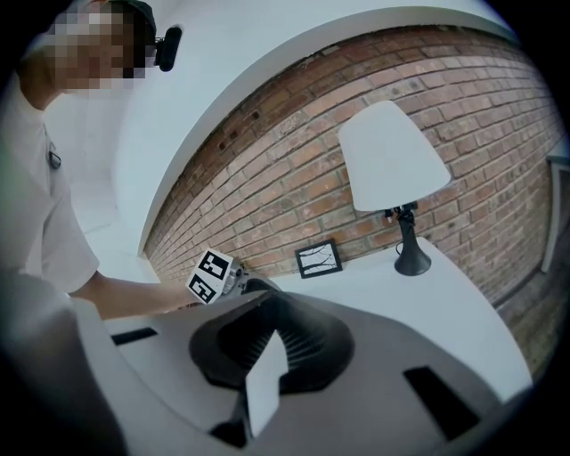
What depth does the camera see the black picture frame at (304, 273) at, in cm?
47.3
